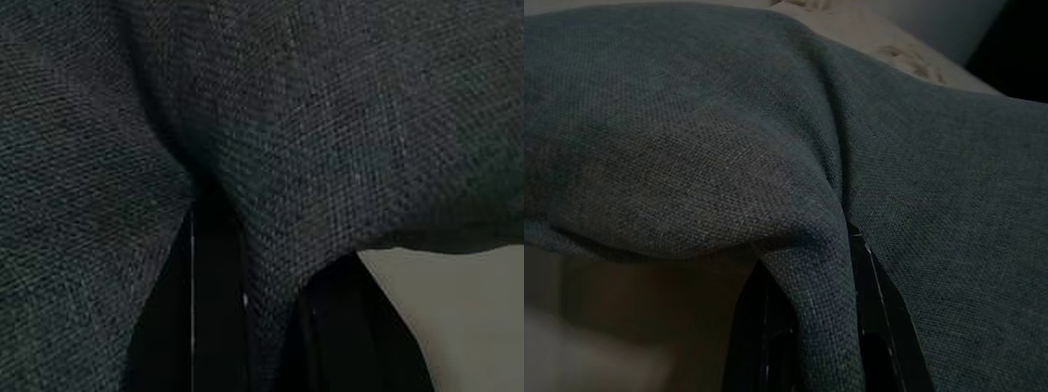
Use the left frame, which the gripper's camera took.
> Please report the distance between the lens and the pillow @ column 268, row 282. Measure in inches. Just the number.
3.1
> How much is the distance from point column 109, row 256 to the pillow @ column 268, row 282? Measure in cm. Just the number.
2.5
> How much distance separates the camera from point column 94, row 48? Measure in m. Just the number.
0.104
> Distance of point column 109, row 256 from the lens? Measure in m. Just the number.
0.092
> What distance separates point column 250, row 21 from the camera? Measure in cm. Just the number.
8.9
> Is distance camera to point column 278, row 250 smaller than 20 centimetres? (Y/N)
Y
